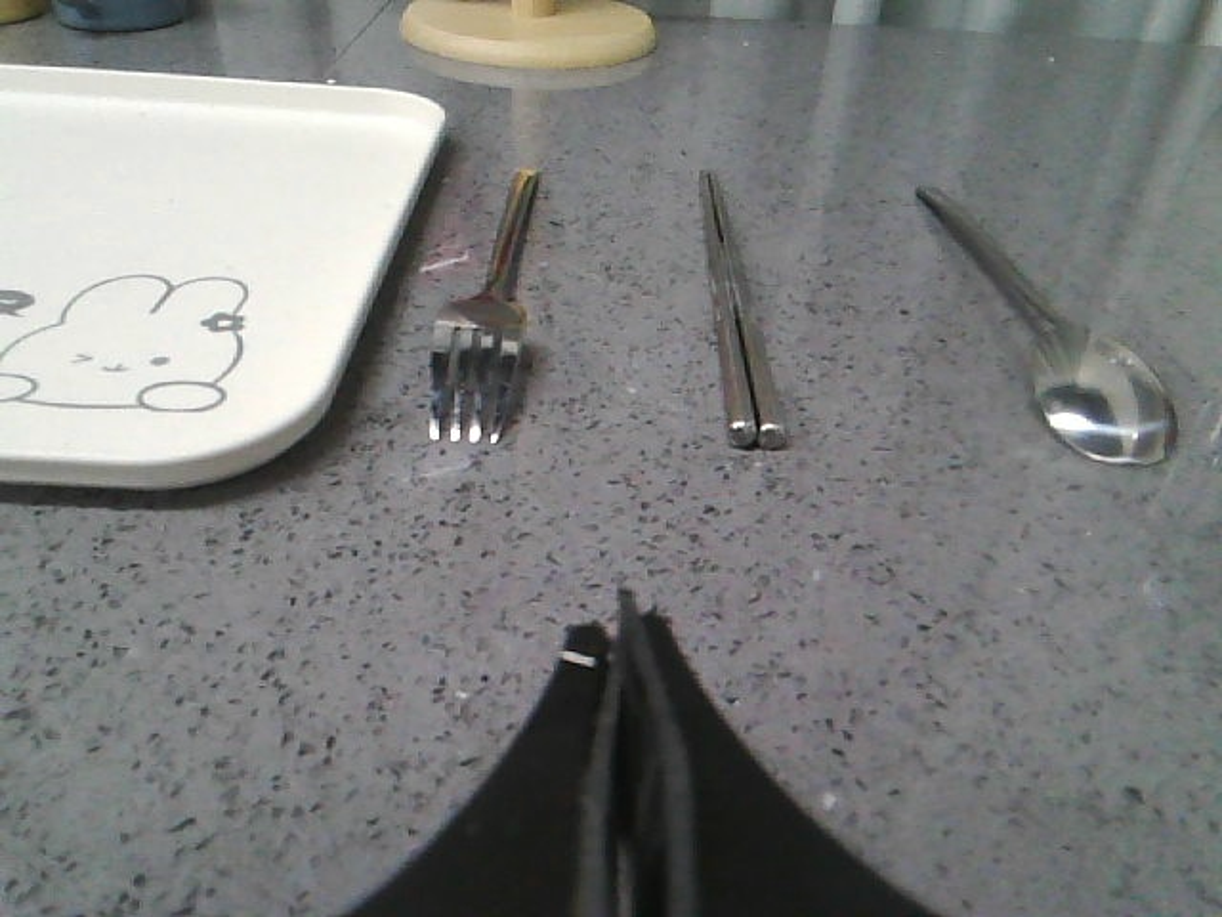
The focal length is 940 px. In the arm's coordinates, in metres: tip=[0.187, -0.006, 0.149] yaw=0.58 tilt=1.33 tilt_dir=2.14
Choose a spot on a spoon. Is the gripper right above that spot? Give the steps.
Spoon: pixel (1060, 344)
Where the gripper would land: (625, 891)
Offset right in the picture ≈ 0.133 m
Offset up in the picture ≈ 0.171 m
Picture right, in the arm's axes = (cos(yaw), sin(yaw)) = (cos(0.58), sin(0.58)) = (0.836, 0.548)
Picture up, in the arm's axes = (-sin(yaw), cos(yaw)) = (-0.548, 0.836)
Move = offset right × picture right + offset up × picture up = 0.133 × (0.836, 0.548) + 0.171 × (-0.548, 0.836) = (0.017, 0.216) m
New position = tip + move = (0.187, -0.006) + (0.017, 0.216) = (0.204, 0.210) m
Length of the move = √(0.017² + 0.216²) = 0.217 m
Lined up (within 0.02 m)? 0.217 ≥ 0.02, so no
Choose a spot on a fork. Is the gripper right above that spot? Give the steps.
Fork: pixel (485, 325)
Where the gripper would land: (625, 891)
Offset right in the picture ≈ -0.034 m
Offset up in the picture ≈ 0.140 m
Picture right, in the arm's axes = (cos(yaw), sin(yaw)) = (cos(0.58), sin(0.58)) = (0.836, 0.548)
Picture up, in the arm's axes = (-sin(yaw), cos(yaw)) = (-0.548, 0.836)
Move = offset right × picture right + offset up × picture up = -0.034 × (0.836, 0.548) + 0.140 × (-0.548, 0.836) = (-0.105, 0.098) m
New position = tip + move = (0.187, -0.006) + (-0.105, 0.098) = (0.082, 0.092) m
Length of the move = √((-0.105)² + 0.098²) = 0.144 m
Lined up (within 0.02 m)? 0.144 ≥ 0.02, so no
